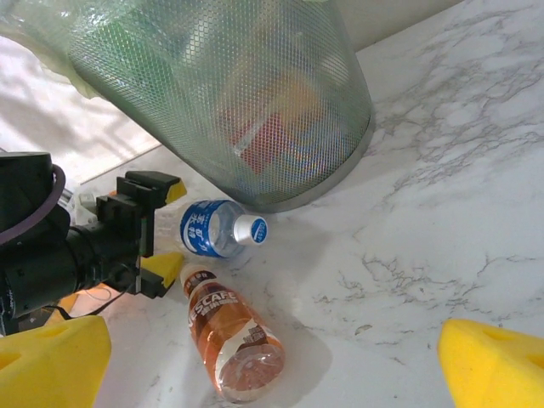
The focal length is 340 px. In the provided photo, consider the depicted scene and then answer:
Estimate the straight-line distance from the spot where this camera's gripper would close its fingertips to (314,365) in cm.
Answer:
19.6

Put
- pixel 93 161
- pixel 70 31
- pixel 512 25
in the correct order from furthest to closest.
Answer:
1. pixel 93 161
2. pixel 512 25
3. pixel 70 31

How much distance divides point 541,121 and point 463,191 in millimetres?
87

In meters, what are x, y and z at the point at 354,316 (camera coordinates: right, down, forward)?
(0.067, 0.088, 0.269)

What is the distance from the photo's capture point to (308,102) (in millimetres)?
286

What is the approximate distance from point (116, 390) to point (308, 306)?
9.56 inches

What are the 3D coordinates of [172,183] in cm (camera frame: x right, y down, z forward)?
(-10.4, -2.5, 34.9)

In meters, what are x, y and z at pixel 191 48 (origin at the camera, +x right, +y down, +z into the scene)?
(-0.054, -0.107, 0.224)

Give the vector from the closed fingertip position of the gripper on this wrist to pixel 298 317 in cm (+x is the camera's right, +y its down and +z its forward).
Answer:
(2.3, 6.2, 20.2)

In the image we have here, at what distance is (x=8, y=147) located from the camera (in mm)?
726

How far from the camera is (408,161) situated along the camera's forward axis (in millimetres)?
325

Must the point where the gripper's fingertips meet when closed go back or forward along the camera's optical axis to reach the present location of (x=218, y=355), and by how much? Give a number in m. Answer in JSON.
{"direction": "forward", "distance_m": 0.144}

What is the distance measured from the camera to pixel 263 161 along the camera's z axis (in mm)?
315

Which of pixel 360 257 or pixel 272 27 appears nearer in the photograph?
pixel 272 27

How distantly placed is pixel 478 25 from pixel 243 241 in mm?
359

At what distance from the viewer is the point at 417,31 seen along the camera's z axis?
0.430 m

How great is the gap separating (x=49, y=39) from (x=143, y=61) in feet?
0.204

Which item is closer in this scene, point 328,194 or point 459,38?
point 328,194

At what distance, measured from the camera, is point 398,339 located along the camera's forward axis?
0.794 feet

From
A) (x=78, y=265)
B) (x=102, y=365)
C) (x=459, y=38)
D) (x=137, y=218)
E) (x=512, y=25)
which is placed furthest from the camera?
(x=459, y=38)

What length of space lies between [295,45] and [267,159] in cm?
10.2

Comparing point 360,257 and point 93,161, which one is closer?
point 360,257

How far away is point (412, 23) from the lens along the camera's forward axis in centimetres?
44.9

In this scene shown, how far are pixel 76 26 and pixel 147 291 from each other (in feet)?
0.854

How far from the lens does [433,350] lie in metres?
0.226

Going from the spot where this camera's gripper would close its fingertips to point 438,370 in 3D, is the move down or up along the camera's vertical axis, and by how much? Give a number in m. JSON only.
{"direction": "down", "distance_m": 0.072}

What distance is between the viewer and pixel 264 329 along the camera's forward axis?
0.845 ft
